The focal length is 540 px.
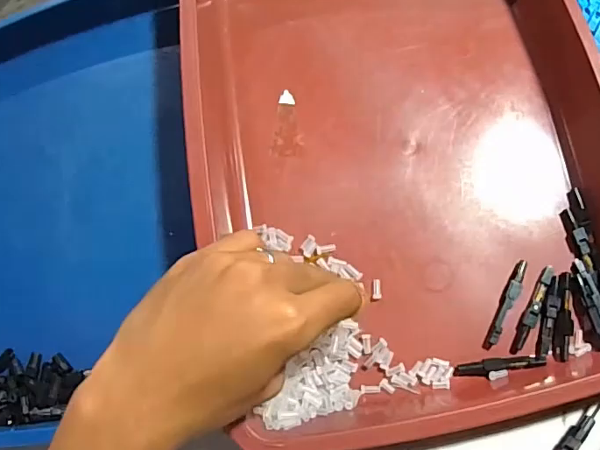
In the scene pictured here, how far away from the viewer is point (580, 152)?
0.326 m

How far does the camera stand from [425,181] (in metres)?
0.343

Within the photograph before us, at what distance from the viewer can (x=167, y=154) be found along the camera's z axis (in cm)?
35.8

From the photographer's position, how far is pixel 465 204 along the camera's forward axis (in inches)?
13.35

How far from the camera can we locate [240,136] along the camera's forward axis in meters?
0.353

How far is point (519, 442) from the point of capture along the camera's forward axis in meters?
0.280
